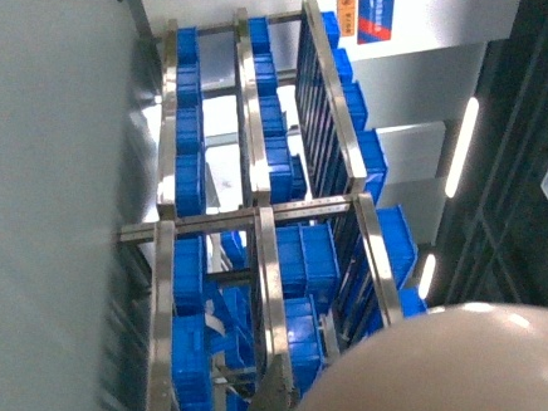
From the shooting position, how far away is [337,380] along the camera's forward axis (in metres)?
0.084

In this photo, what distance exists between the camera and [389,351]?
8.2 cm

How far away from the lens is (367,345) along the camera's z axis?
0.286ft

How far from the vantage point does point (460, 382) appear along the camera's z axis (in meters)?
0.074

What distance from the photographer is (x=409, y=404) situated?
7.4 centimetres

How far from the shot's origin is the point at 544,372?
72 millimetres

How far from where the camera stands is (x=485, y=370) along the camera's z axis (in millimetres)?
74
